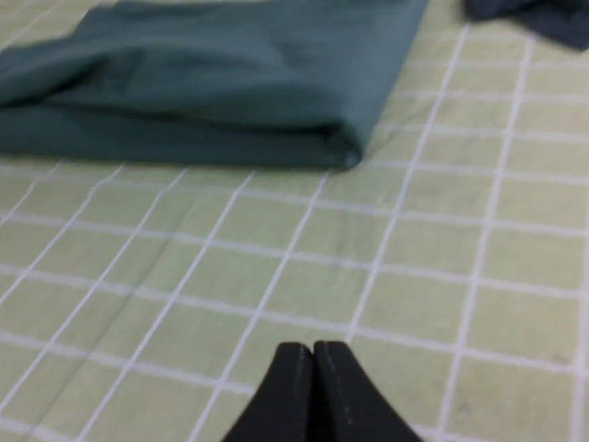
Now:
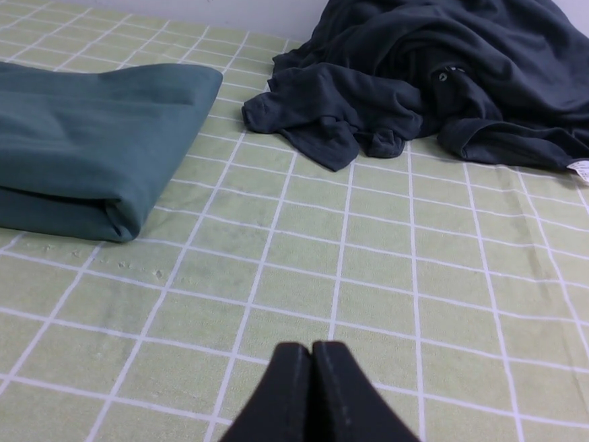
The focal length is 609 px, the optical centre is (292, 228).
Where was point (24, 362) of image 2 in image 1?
[269, 297]
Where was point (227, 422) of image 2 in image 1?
[474, 353]
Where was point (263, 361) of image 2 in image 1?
[510, 285]
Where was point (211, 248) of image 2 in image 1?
[440, 164]
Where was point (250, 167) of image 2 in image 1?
[477, 63]
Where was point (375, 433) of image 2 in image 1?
on the gripper
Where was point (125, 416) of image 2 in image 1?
[368, 348]
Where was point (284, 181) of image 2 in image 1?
[519, 74]
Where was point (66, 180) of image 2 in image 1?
[285, 114]
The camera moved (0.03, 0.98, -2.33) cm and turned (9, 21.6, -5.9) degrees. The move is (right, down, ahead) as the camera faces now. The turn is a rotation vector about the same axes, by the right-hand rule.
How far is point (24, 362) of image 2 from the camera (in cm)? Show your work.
Same point in image 1: (269, 297)
Lens distortion: small
Without the rotation = (269, 297) rotated by (-9, -21.6, 5.9) degrees = (5, 393)
Shift in y = 393 - 362 = 31 px
Pixels from centre = 393 - 228 = 165 px
Depth = (focal length × move down - pixels from centre × move ahead) / shift = (609 × 0.98 - 165 × (-2.33)) / 31 = (596.82 - (-384.45)) / 31 = 981.27 / 31 = 31.7 cm
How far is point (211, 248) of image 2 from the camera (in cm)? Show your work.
Same point in image 1: (440, 164)
Lens distortion: small
Without the rotation = (440, 164) rotated by (-9, -21.6, 5.9) degrees = (208, 265)
Shift in y = 265 - 248 = 17 px
Pixels from centre = 265 - 228 = 37 px
Depth = (focal length × move down - pixels from centre × move ahead) / shift = (609 × 0.98 - 37 × (-2.33)) / 17 = (596.82 - (-86.21)) / 17 = 683.03 / 17 = 40.2 cm
